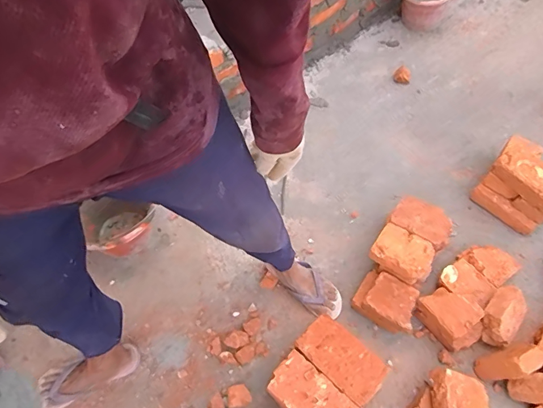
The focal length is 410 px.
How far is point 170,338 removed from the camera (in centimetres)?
109.4

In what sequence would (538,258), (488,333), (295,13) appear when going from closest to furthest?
(295,13) → (488,333) → (538,258)

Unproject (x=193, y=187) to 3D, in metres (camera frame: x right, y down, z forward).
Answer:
(-0.108, -0.022, 0.579)

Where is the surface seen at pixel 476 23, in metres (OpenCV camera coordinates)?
(0.895, -0.784, 1.763)

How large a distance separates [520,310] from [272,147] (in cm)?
83.2

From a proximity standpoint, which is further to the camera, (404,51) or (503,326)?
(404,51)

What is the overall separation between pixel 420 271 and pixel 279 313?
395 millimetres

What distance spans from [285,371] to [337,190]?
63.7 centimetres

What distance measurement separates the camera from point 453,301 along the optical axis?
985mm

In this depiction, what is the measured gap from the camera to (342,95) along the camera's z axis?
154.8cm

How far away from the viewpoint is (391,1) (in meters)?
1.729

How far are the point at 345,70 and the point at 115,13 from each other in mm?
1487

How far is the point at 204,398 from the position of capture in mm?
1018

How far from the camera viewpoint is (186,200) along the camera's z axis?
1.937 ft

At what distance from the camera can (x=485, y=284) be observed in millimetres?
1056

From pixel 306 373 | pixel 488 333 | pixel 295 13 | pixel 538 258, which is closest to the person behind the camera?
pixel 295 13

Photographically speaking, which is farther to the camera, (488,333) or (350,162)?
(350,162)

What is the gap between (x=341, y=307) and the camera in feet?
3.639

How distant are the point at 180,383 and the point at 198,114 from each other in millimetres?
797

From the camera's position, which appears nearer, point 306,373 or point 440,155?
point 306,373

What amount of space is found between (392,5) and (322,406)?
1.609 m

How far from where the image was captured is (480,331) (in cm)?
99.4

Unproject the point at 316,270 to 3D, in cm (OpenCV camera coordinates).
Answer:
(13.2, 19.0, 116.0)
